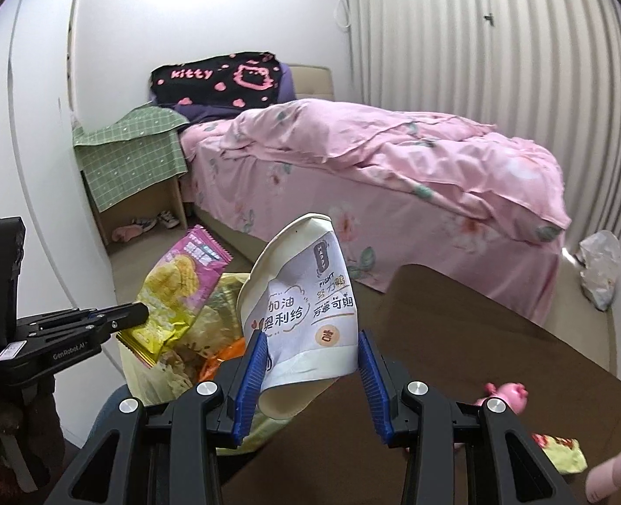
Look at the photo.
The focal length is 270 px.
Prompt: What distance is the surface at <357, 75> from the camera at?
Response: I'd say 233 cm.

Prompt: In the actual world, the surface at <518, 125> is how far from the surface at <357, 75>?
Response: approx 164 cm

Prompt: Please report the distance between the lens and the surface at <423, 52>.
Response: That's 171 cm.

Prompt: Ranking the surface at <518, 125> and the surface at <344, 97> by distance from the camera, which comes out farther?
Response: Looks like the surface at <344, 97>.

